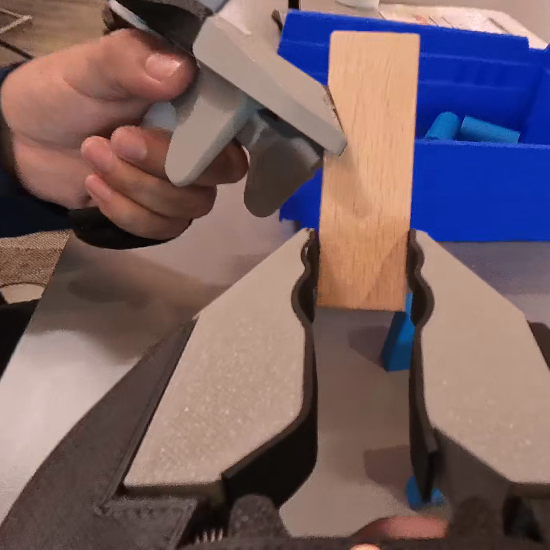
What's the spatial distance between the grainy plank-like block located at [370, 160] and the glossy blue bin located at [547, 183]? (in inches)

That's roughly 9.2 in.

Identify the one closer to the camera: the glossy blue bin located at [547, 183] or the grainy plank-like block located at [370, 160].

It's the grainy plank-like block.

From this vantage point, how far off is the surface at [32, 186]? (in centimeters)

Roughly 25.5 cm from the viewpoint.

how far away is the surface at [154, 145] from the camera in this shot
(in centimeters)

The surface at [154, 145] sits about 20.7 cm away.

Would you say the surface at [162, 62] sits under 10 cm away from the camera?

No

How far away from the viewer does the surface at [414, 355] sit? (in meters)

About 0.083 m from the camera.

